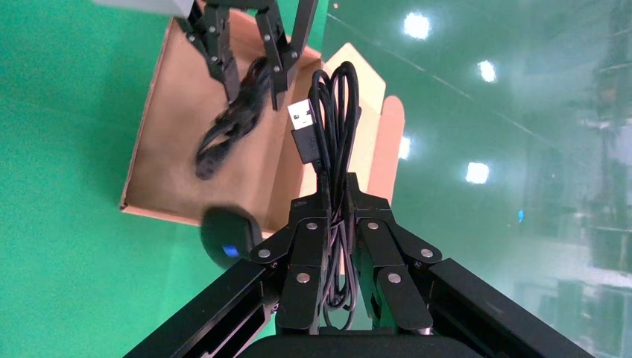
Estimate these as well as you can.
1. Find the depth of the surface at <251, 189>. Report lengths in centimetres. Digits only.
42.9
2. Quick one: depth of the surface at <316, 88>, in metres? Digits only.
0.147
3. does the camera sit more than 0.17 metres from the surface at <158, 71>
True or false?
True
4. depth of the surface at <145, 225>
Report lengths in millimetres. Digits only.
359
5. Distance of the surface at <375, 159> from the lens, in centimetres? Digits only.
55.6
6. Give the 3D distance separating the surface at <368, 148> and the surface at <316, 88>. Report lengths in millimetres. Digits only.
403
